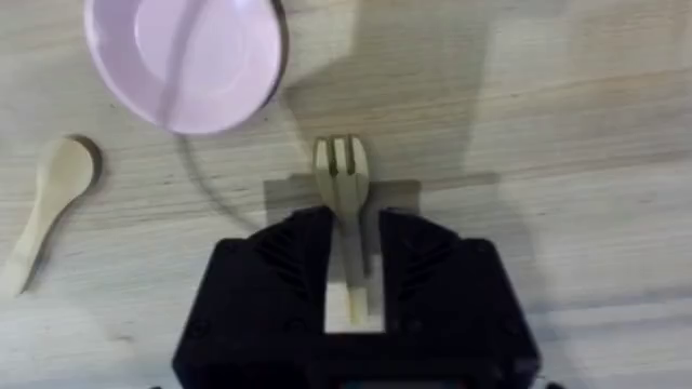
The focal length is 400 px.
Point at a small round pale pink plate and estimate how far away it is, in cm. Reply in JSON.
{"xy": [186, 53], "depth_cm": 16.9}
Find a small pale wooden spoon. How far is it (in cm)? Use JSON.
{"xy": [70, 160], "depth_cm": 18.9}
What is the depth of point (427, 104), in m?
0.183
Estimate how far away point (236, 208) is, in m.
0.205
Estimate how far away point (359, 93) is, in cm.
18.1
